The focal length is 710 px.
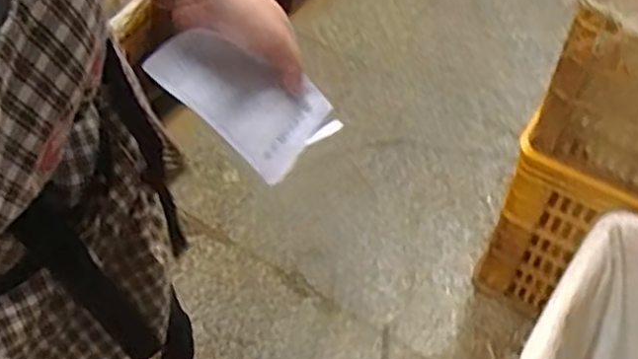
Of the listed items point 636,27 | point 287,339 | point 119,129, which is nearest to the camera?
point 119,129

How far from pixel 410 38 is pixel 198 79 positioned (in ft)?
4.63

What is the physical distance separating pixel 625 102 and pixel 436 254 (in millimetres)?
587

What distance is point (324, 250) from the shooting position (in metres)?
1.43

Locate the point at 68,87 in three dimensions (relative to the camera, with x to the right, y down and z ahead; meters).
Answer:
(-0.114, -0.042, 0.320)

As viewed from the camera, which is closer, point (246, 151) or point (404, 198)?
point (246, 151)

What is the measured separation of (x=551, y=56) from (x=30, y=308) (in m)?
1.58

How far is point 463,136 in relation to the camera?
5.401 feet

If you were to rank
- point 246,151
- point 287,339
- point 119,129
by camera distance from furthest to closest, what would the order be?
1. point 287,339
2. point 119,129
3. point 246,151

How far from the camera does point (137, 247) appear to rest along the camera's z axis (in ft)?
2.22

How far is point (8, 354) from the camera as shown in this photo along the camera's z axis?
0.55 metres

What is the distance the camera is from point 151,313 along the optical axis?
704 millimetres

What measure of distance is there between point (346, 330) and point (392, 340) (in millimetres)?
88

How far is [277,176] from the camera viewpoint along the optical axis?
0.53m

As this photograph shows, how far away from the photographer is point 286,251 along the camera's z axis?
1424 mm

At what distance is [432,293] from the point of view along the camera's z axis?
1.39 meters

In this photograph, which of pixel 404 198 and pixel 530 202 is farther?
pixel 404 198

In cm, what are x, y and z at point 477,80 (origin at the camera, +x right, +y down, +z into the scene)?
(39.1, -24.5, 176.0)

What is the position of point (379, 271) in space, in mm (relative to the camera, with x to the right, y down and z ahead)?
(122, 186, 1417)

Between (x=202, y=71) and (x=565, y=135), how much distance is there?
68.2cm

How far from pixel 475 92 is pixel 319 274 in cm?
65.7

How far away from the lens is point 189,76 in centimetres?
51.8

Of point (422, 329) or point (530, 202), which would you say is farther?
point (422, 329)
